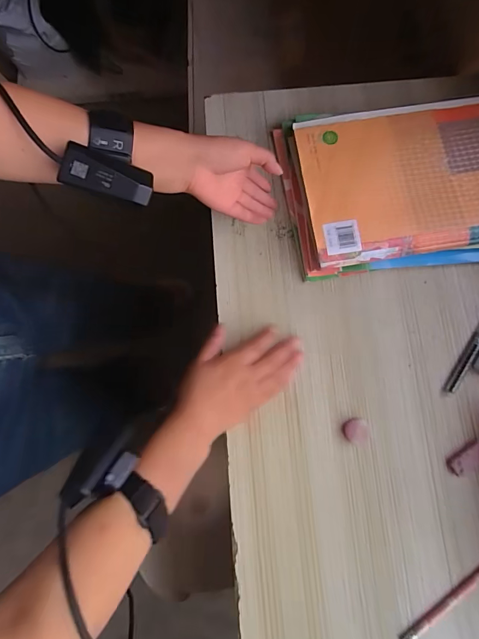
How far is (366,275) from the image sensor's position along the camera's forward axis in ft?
1.472

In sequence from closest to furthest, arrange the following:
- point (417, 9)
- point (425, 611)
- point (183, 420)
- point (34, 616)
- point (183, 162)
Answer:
point (34, 616)
point (183, 162)
point (183, 420)
point (425, 611)
point (417, 9)

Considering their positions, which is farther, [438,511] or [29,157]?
[438,511]

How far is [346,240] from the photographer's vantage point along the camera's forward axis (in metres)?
0.420

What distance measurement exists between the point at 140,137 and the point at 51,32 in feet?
4.098

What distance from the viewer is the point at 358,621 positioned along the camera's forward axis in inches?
17.64

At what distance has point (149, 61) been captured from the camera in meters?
1.235

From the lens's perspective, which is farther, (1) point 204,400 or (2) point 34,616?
(1) point 204,400

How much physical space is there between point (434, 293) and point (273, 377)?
0.742 ft

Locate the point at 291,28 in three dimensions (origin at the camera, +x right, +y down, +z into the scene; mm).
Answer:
(140, -775, 870)

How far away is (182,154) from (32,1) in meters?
1.185

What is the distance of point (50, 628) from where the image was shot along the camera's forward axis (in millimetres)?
266

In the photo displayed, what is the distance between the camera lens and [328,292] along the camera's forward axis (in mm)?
455

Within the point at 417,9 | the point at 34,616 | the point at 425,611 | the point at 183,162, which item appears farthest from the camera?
the point at 417,9

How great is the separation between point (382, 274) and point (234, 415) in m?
0.244

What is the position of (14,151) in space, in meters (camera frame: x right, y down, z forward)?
(-0.175, -0.133, 0.272)

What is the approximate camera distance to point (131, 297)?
34.63 inches

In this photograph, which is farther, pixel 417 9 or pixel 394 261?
pixel 417 9

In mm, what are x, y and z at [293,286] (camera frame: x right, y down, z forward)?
(68, -47, 461)

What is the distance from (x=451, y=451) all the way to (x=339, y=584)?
0.196 metres

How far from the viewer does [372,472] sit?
0.464 metres

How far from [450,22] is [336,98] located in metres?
0.617

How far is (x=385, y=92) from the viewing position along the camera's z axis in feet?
1.597
